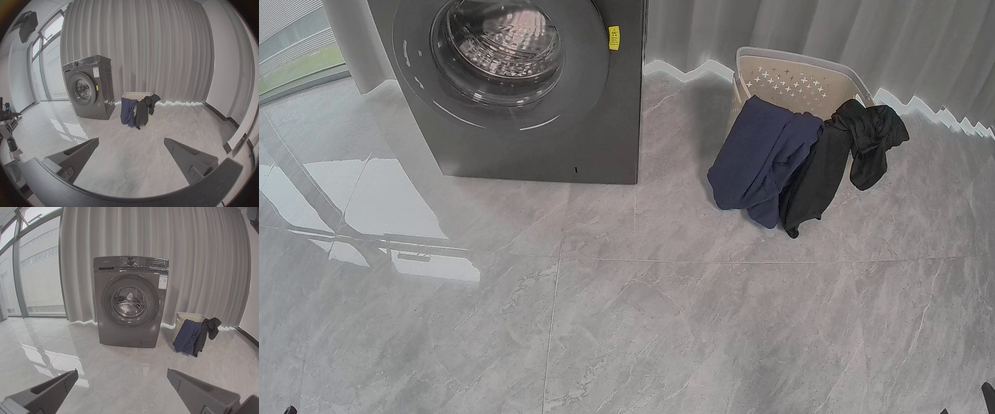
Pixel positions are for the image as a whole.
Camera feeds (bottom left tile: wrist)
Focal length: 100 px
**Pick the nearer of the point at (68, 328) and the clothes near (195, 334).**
clothes near (195, 334)

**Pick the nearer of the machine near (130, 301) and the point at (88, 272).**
machine near (130, 301)

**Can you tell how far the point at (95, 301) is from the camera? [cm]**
80.7

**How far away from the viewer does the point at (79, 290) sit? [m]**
1.258

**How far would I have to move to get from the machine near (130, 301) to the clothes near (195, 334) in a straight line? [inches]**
26.7

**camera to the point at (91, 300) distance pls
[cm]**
132.9

